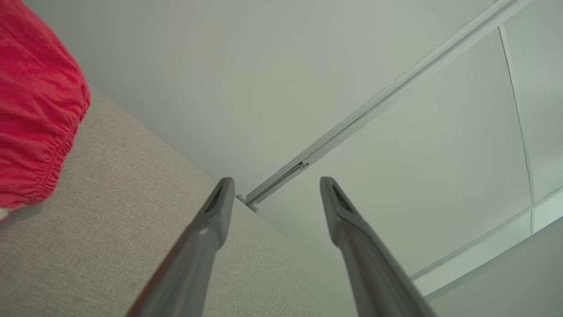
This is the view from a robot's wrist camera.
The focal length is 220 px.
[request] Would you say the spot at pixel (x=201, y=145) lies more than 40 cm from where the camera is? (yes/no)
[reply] yes
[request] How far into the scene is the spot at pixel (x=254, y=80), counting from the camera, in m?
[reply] 0.63 m
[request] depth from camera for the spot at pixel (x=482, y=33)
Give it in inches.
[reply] 25 in
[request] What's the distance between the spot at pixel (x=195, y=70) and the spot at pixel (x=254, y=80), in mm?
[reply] 167 mm
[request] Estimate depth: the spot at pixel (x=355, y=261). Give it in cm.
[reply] 7 cm
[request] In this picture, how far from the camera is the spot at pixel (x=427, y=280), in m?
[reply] 1.06 m
